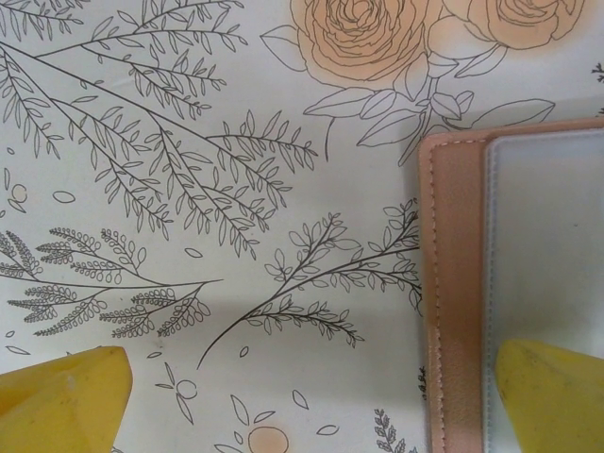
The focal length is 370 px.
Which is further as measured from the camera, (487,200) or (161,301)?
(161,301)

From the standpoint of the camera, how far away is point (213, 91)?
107 millimetres

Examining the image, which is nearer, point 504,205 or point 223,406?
point 504,205

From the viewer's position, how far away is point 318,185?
104mm

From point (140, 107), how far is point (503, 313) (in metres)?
0.12

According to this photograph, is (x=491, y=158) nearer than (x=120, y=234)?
Yes

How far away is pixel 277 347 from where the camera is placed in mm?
110

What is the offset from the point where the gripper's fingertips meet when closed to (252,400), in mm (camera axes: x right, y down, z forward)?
(-18, 19, 20)

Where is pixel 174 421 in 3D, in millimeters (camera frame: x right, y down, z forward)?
(-43, 63, 118)

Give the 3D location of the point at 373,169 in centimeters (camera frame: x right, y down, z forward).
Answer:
(1.9, -1.6, 10.2)

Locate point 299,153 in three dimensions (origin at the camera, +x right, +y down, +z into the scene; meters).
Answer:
(-0.002, -0.021, 0.105)

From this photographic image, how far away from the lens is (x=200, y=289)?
4.44 inches

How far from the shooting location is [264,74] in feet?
0.34

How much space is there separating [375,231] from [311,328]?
34 mm

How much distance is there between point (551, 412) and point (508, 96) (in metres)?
0.07

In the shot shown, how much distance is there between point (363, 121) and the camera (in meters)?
0.10

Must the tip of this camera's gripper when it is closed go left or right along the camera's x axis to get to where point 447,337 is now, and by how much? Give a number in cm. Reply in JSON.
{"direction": "right", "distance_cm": 3.7}

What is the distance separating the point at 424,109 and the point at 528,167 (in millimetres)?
30

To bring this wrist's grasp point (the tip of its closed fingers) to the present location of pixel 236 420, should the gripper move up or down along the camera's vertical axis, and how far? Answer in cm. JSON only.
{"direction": "down", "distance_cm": 2.6}

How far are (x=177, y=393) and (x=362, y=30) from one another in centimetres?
12.2

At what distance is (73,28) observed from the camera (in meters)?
0.11

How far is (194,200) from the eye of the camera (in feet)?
0.36

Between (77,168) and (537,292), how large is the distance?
13.8 cm

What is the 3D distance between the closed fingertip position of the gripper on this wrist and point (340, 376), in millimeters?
19

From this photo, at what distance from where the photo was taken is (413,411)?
106mm
